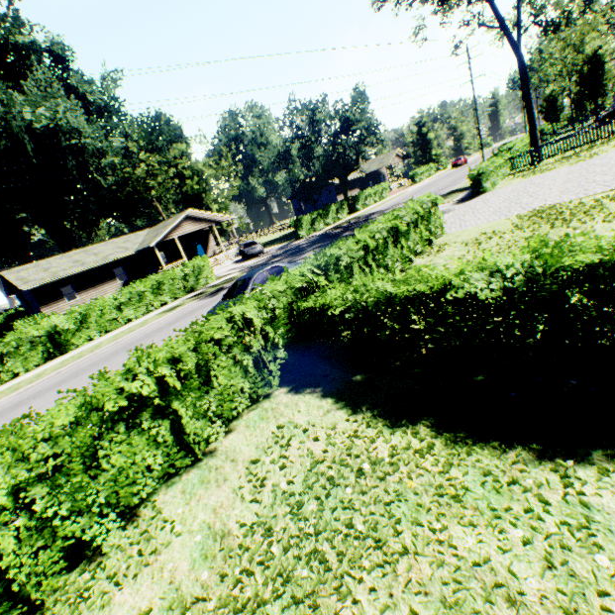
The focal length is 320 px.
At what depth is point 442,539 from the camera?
3260 mm

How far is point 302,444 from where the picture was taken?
519 cm

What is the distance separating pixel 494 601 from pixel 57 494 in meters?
5.05

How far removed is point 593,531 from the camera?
2.85 m

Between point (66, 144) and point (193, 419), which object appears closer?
point (193, 419)

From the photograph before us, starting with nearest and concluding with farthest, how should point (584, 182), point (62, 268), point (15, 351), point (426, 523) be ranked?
point (426, 523) → point (584, 182) → point (15, 351) → point (62, 268)

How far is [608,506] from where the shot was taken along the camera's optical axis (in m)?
2.97

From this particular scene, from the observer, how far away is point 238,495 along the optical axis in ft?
15.1

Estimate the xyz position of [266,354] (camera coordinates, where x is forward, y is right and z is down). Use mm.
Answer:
(6644, -856, 971)

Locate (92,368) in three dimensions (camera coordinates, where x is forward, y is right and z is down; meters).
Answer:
(13.45, -9.19, 2.61)

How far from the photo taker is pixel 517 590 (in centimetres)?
266

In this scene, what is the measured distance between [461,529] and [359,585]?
3.84ft

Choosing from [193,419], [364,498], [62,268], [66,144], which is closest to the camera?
[364,498]

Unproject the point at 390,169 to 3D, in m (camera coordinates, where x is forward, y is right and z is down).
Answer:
(70.42, 18.43, -30.63)

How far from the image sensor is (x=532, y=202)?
13.7m

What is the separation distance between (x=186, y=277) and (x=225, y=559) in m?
22.0

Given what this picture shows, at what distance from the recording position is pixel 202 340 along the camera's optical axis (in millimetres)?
5712

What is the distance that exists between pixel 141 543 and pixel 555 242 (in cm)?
731

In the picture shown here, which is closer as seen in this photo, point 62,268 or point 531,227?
point 531,227

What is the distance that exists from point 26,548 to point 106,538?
0.86 meters

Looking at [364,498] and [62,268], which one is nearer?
[364,498]

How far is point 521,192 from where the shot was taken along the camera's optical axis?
16770 millimetres

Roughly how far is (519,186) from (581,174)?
397cm
